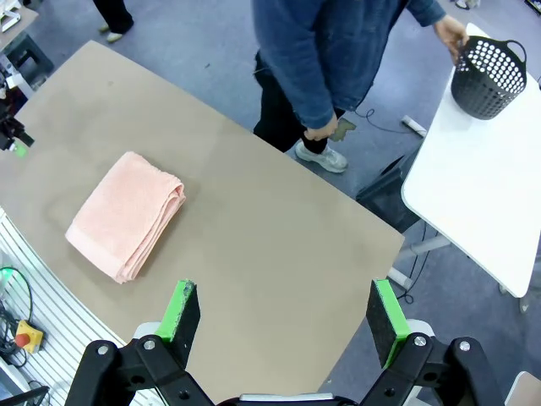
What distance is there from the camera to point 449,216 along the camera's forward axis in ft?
2.58

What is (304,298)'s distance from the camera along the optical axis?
2.218ft

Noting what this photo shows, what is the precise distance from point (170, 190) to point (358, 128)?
1563 millimetres

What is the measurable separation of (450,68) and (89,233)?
112.12 inches

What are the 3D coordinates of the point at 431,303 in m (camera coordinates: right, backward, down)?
(0.956, -1.593, 0.562)

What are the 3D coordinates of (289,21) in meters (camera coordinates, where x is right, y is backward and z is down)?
(0.035, -0.506, -0.355)

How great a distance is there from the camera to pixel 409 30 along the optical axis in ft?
7.43

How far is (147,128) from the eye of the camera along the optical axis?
754mm

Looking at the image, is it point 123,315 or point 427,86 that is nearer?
point 123,315

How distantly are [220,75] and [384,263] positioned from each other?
164.5cm

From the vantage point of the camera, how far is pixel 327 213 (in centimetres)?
73.7

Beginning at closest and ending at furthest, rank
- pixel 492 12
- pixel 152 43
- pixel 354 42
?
pixel 354 42 < pixel 152 43 < pixel 492 12

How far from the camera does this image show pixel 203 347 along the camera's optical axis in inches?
24.47

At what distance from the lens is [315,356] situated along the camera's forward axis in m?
0.64

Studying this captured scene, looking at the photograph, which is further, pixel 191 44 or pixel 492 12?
pixel 492 12

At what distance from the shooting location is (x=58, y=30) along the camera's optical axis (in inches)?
75.63

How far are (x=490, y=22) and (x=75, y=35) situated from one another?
431.4 cm

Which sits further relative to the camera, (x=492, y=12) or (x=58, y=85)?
(x=492, y=12)

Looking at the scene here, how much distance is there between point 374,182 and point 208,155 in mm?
1182

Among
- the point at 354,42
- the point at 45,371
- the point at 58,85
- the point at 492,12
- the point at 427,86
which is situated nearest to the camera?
the point at 354,42

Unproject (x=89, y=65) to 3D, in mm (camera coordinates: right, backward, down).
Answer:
(-593, -798, -467)

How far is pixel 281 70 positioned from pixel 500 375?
7.699 ft

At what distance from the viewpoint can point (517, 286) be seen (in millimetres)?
747
